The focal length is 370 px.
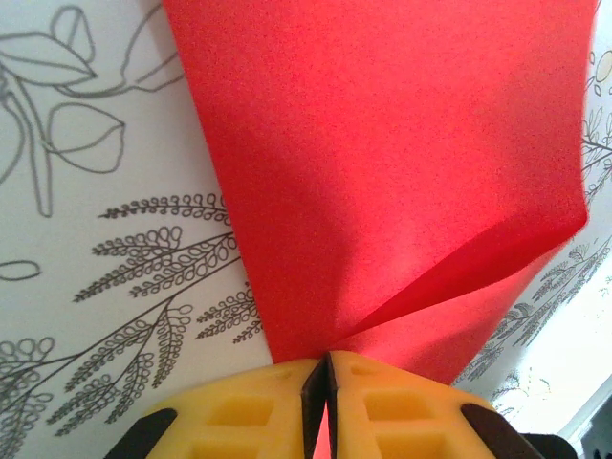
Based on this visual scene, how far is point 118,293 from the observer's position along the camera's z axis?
0.059 metres

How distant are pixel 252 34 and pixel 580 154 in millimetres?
121

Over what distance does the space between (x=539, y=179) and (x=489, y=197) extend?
25 mm

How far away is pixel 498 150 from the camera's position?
0.324 feet

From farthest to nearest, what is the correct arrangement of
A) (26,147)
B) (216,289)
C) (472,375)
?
(472,375) → (216,289) → (26,147)

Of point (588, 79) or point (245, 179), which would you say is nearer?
point (245, 179)

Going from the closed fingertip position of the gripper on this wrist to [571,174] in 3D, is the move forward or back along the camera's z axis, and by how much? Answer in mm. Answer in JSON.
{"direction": "forward", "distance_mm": 31}

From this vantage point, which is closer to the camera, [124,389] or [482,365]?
[124,389]

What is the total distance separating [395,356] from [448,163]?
55 mm

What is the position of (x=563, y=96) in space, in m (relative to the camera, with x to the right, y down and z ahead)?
(0.073, -0.039, 0.106)

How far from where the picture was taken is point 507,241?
0.116 m

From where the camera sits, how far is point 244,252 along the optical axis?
6.8cm

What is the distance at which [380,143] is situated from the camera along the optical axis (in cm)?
7.6

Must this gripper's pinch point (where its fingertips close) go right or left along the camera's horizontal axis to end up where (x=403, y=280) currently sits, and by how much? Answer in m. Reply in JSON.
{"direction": "right", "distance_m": 0.022}

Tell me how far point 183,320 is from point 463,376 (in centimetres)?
11.2

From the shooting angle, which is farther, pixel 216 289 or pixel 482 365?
pixel 482 365

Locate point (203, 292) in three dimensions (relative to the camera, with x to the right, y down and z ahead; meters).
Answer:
(-0.019, 0.011, 0.067)

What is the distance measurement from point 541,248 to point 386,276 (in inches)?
2.78

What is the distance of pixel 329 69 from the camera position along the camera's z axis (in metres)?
0.064

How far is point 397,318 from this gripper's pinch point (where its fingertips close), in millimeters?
25

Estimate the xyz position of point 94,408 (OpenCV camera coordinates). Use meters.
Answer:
(-0.037, 0.031, 0.064)

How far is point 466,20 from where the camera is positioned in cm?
7.7

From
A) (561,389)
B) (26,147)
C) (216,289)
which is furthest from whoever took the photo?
(561,389)

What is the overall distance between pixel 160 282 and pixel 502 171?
92mm

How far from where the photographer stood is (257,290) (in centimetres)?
7.2

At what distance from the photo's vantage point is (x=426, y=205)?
0.091 meters

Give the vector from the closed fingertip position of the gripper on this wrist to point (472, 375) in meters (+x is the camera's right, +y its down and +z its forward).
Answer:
(0.061, 0.021, 0.047)
